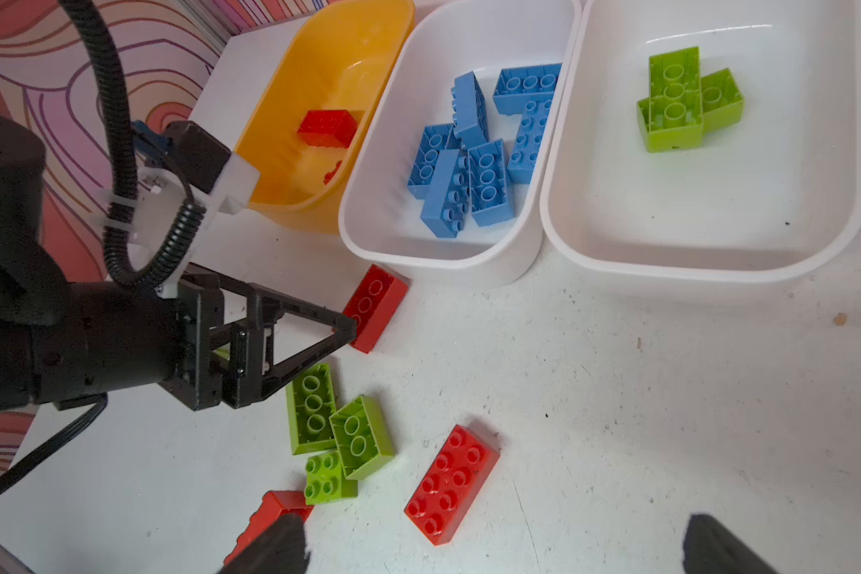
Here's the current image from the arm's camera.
If this picture were rotated 90 degrees clockwise, which of the blue lego at (446, 205) or the red plastic brick at (461, 466) would be further left?
The red plastic brick

From the camera's view, which way would the red lego at (279, 501) have to be slid to move it away from the gripper, right or left?
Left

In a sideways sweep starting at the far left edge of the camera view, does the gripper line up with the red lego at (279, 501) after or before its current spot?
Before

